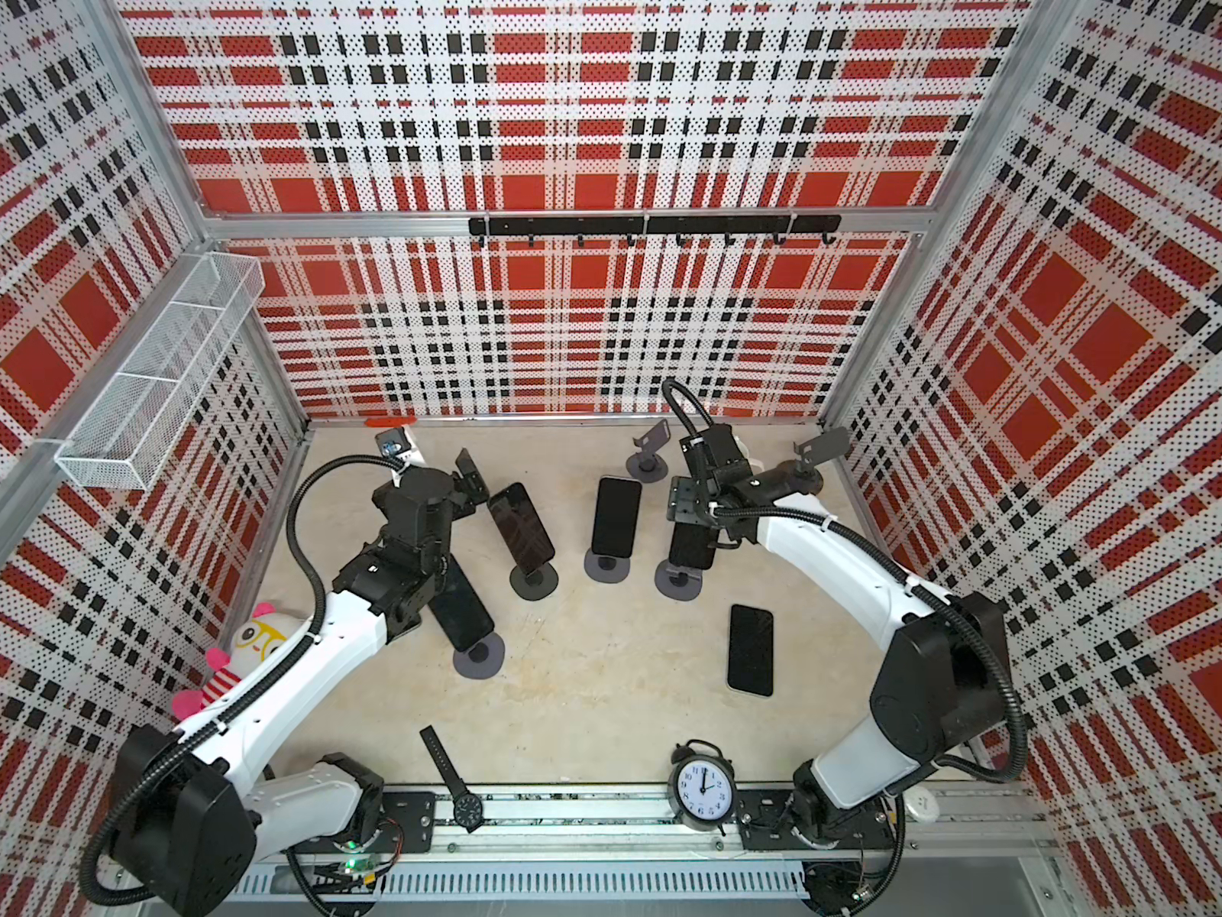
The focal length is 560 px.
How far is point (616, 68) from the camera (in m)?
0.761
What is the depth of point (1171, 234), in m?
0.590
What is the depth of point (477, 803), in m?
0.761
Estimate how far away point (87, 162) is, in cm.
70.5
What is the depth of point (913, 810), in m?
0.755
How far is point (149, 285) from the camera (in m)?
0.811
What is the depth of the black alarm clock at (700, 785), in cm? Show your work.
Physical span ≈ 9.2 cm
Opposite edges: (667, 779), (734, 791)
Span in the image = √((734 − 667)² + (791 − 779)²) = 68 px
Depth = focal length × physical span / span in the image = 560 × 9.2 / 68 = 75.8 cm
